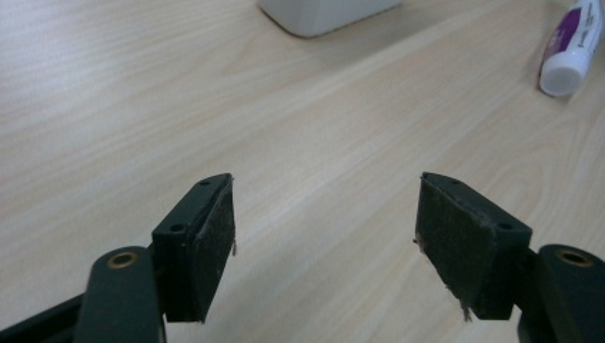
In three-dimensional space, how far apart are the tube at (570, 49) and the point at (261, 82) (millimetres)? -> 270mm
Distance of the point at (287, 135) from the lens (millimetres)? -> 190mm
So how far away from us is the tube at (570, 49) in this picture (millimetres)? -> 267mm
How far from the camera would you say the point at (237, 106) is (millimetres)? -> 195mm
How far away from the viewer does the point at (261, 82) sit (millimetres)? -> 211mm
